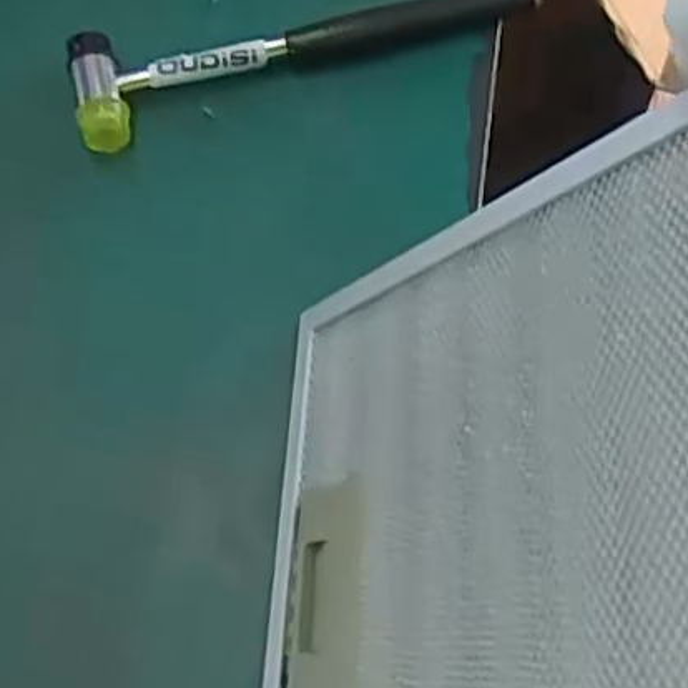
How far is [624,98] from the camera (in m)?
1.035

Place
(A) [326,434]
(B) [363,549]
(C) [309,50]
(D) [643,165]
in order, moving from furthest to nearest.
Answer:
1. (C) [309,50]
2. (A) [326,434]
3. (B) [363,549]
4. (D) [643,165]

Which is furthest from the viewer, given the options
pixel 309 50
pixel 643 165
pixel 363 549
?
pixel 309 50

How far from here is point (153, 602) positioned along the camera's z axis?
1.474 feet

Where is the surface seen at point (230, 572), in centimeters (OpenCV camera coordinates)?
(-5.1, 10.2, 45.1)

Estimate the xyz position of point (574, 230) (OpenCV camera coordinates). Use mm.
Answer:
(73, -36, 312)

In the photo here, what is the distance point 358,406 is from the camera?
0.409 metres

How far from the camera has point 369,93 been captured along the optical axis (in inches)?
20.99

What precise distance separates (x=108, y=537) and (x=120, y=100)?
21.2 centimetres

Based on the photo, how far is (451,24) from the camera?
0.510 m

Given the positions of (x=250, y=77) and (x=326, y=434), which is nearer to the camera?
(x=326, y=434)

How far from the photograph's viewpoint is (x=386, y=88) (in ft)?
1.747

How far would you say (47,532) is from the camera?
45.6cm

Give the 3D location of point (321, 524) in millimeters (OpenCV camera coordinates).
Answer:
(-9, 73, 408)

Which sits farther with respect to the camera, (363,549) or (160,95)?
(160,95)

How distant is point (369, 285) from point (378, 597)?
126 mm

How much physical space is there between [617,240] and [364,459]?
0.146 meters

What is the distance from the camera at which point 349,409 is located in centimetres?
41.4

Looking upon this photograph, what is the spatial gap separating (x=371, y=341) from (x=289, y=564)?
0.325 feet

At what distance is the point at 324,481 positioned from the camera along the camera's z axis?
0.415m

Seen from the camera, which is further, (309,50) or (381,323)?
(309,50)

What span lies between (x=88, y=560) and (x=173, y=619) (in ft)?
0.152

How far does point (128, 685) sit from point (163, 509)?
0.076m
